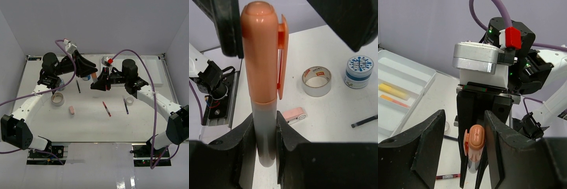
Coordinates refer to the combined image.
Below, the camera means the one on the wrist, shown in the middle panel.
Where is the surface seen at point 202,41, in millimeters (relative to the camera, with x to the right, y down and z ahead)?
(-397, -261, 728)

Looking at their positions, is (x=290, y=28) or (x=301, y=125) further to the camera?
(x=290, y=28)

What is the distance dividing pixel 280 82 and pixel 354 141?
366mm

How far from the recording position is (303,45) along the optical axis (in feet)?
2.016

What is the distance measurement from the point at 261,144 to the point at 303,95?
1.273 ft

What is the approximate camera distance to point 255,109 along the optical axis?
82mm

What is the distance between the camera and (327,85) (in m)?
0.438

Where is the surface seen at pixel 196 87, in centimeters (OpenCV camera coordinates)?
(-36.9, -3.1, 62.8)

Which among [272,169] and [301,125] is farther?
[301,125]

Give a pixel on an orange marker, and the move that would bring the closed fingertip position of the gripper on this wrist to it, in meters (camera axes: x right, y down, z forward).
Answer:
(262, 59), offset (0.008, -0.032, -0.090)

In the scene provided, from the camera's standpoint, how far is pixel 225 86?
1.754 feet

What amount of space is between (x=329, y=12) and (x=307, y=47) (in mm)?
563

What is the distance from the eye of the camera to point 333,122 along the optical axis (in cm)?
41.6

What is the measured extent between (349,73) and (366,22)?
0.404 m

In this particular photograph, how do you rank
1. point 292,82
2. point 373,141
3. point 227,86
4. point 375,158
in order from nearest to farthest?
point 375,158, point 373,141, point 292,82, point 227,86

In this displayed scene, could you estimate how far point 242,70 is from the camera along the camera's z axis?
617 millimetres

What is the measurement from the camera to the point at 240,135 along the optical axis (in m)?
0.084

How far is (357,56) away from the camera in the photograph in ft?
1.412
